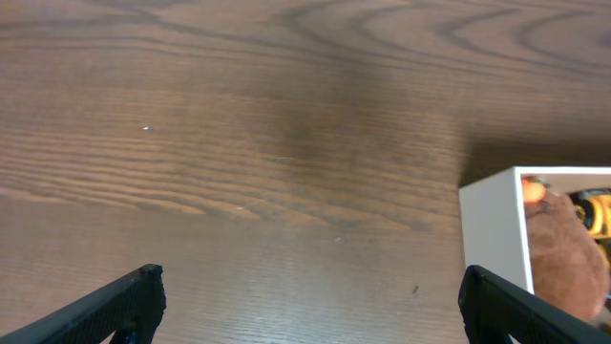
Query: Along the gripper's pointing direction, how far is the fingertip plane from the brown plush toy? Use a full sentence.
Result: In the gripper's forward direction, the gap from the tips to the brown plush toy measures 10.4 cm.
